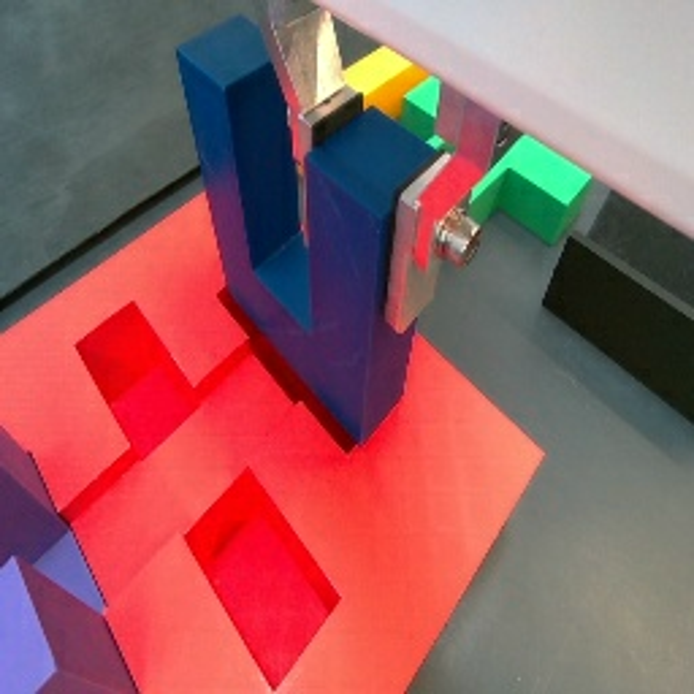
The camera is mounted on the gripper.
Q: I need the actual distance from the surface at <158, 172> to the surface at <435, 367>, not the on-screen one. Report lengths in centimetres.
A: 27.1 cm
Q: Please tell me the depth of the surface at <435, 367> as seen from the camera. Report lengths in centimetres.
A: 21.2 cm
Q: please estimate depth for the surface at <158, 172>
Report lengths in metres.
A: 0.353 m
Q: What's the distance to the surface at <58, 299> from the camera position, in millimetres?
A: 235 mm
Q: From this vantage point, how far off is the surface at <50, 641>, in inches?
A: 4.3 in
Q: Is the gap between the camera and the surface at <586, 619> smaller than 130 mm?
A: no
